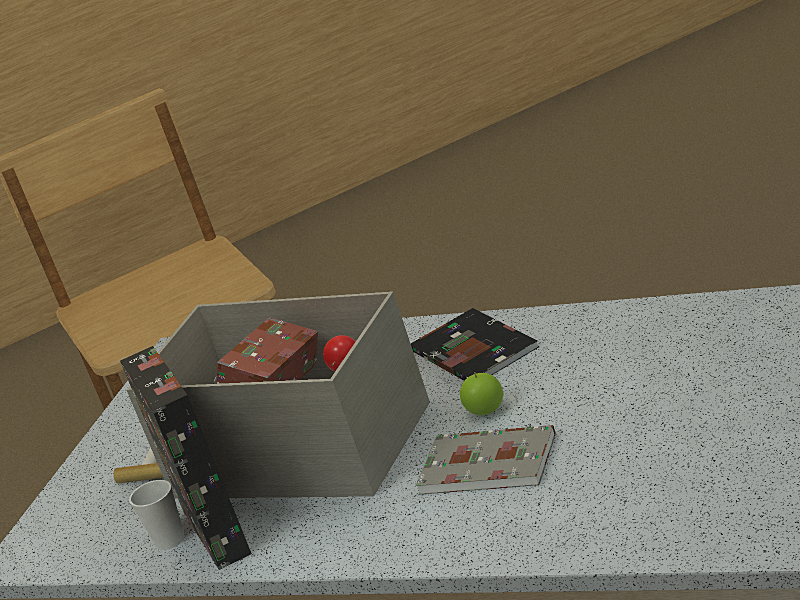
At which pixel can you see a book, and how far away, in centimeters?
(474, 345), 313.6 centimeters

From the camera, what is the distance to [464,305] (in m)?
4.66

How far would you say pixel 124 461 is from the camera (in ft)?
10.38

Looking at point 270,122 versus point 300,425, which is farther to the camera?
point 270,122

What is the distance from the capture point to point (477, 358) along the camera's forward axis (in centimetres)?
309.4

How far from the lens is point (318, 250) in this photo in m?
5.21

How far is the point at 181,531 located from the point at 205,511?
0.525 ft

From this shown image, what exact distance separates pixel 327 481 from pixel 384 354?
22.4 centimetres

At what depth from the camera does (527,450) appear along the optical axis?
2.79 metres

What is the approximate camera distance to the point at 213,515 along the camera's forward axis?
274.5cm

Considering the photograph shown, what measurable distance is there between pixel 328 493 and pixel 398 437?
15.1cm

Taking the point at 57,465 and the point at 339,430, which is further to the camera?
the point at 57,465

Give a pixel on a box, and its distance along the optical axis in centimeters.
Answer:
[270,354], 291.6 centimeters

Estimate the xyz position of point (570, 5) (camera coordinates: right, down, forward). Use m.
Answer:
(0.532, -0.919, 5.622)

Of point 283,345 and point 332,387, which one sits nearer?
point 332,387

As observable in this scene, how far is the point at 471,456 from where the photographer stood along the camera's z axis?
2.82 metres

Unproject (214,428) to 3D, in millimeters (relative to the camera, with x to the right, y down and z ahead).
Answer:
(-297, 206, 2884)

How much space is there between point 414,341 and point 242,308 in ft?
1.09

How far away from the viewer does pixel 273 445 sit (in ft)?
9.37
